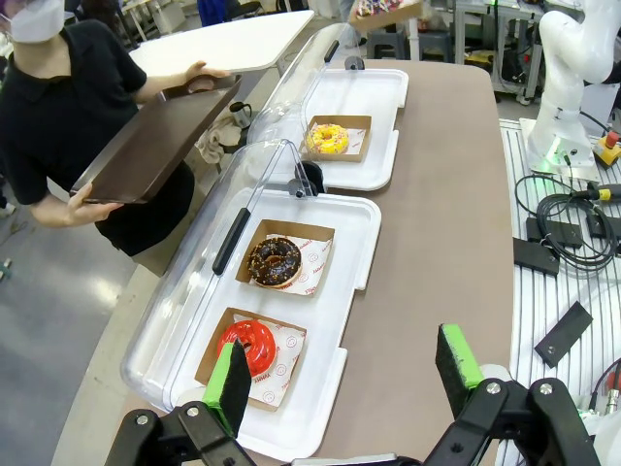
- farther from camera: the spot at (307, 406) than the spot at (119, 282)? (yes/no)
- no
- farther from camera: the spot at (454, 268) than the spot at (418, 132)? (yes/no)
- no
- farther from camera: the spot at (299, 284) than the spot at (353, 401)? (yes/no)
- yes
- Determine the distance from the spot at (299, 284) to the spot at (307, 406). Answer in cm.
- ~19.8 cm
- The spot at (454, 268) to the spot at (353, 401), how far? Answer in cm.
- ~26.9 cm
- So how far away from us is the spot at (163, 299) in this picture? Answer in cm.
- ~41.2 cm
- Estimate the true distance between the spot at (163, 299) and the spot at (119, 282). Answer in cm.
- ~161.6 cm
